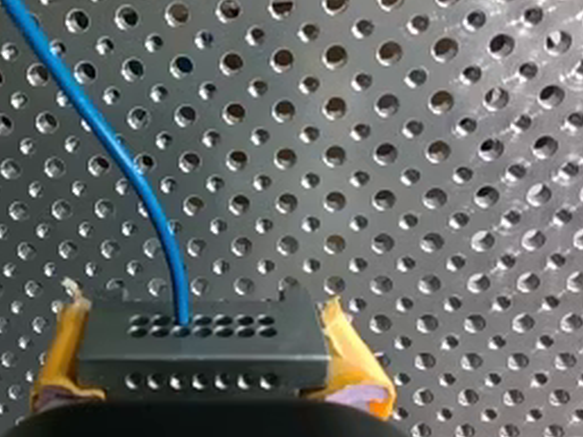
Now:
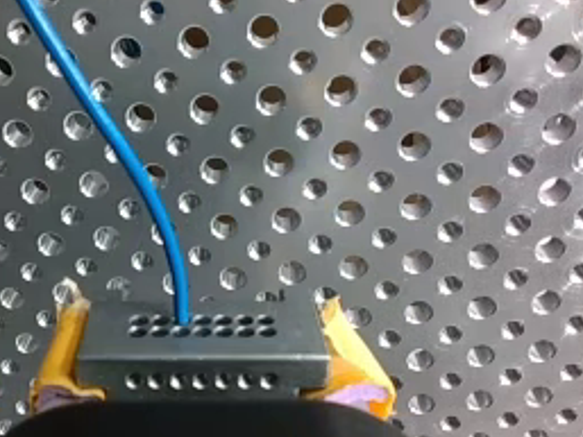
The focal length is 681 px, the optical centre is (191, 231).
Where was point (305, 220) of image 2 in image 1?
[321, 216]
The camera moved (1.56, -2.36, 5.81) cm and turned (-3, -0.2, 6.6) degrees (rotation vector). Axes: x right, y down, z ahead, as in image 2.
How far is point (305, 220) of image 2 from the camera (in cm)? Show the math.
Match in image 1: (321, 216)
Lens distortion: small
Corrected for the turn = (321, 216) rotated by (3, 0.2, -6.6) degrees = (319, 165)
Disparity in y = 165 - 220 = -55 px
Pixels from centre = 165 - 231 = -66 px
Depth = (focal length * move down - pixels from centre * move ahead) / disparity = (681 * (-2.36) - (-66) * 5.81) / (-55) = (-1607.16 - (-383.46)) / (-55) = -1223.7 / (-55) = 22.2 cm
